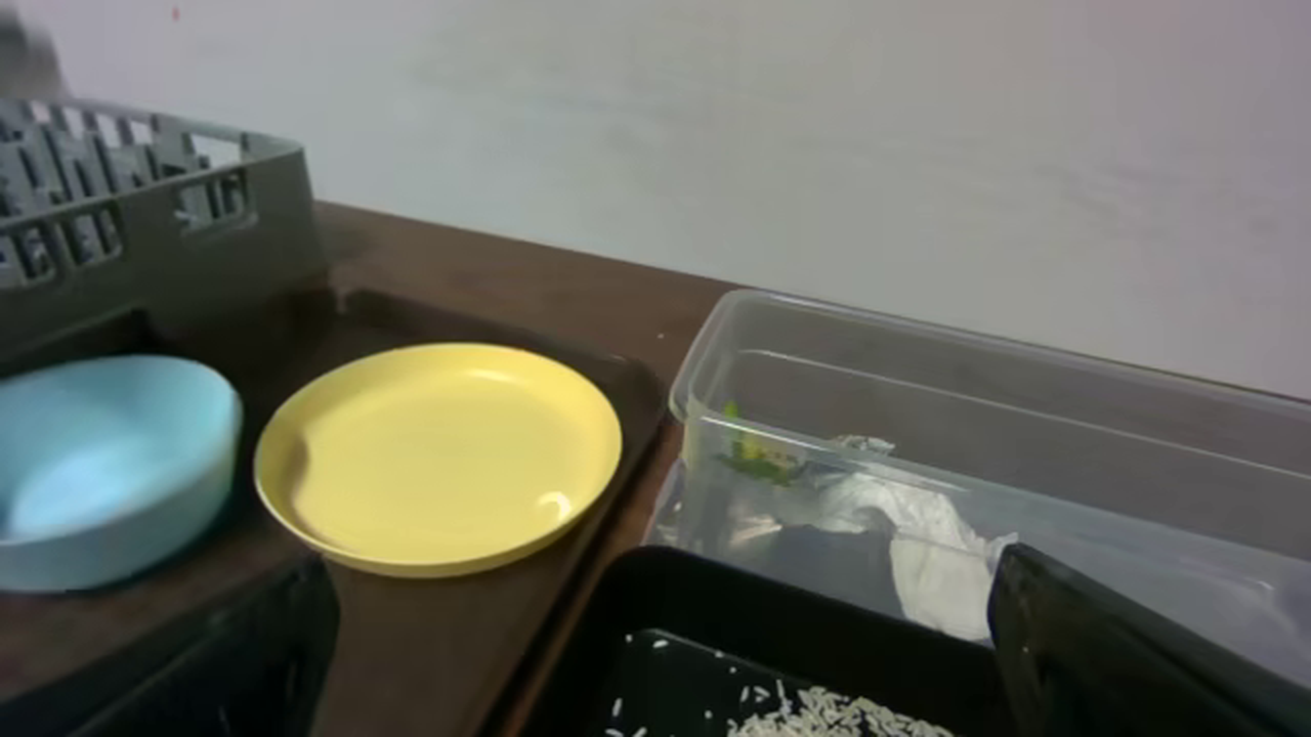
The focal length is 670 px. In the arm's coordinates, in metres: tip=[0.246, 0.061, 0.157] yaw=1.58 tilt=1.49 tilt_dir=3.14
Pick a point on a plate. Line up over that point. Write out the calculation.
Plate: at (439, 453)
Spot straight below the gripper: below the image
Offset right in the image ≈ -0.107 m
Offset up in the image ≈ 0.232 m
Image right, in the arm's axes = (cos(yaw), sin(yaw)) = (cos(1.58), sin(1.58)) = (-0.009, 1.000)
Image up, in the arm's axes = (-sin(yaw), cos(yaw)) = (-1.000, -0.009)
Move = offset right · image right + offset up · image up = -0.107 · (-0.009, 1.000) + 0.232 · (-1.000, -0.009) = (-0.231, -0.109) m
Goal = tip + move = (0.246, 0.061) + (-0.231, -0.109) = (0.015, -0.048) m
Distance to move = √((-0.231)² + (-0.109)²) = 0.255 m
Lined up before the move (within 0.02 m)? 0.255 ≥ 0.02, so no
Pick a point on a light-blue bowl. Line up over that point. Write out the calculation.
Light-blue bowl: at (119, 426)
Spot straight below the gripper: below the image
Offset right in the image ≈ -0.286 m
Offset up in the image ≈ 0.238 m
Image right, in the arm's axes = (cos(yaw), sin(yaw)) = (cos(1.58), sin(1.58)) = (-0.009, 1.000)
Image up, in the arm's axes = (-sin(yaw), cos(yaw)) = (-1.000, -0.009)
Move = offset right · image right + offset up · image up = -0.286 · (-0.009, 1.000) + 0.238 · (-1.000, -0.009) = (-0.235, -0.288) m
Goal = tip + move = (0.246, 0.061) + (-0.235, -0.288) = (0.011, -0.227) m
Distance to move = √((-0.235)² + (-0.288)²) = 0.372 m
Lined up before the move (within 0.02 m)? 0.372 ≥ 0.02, so no
